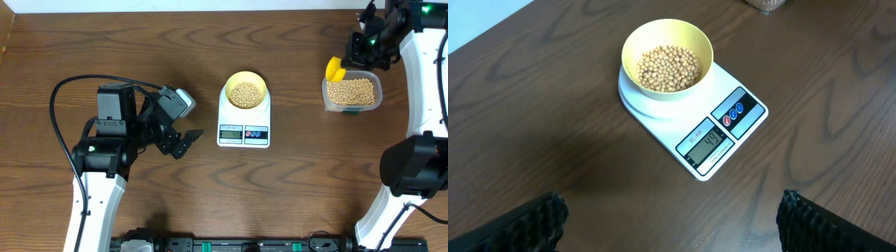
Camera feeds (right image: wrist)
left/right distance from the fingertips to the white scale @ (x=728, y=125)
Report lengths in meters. right: 0.078
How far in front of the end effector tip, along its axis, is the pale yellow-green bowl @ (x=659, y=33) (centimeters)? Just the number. 28.1
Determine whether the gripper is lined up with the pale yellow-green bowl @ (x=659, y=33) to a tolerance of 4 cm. Nope.
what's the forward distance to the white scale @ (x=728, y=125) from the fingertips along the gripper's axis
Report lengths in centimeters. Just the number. 22.2
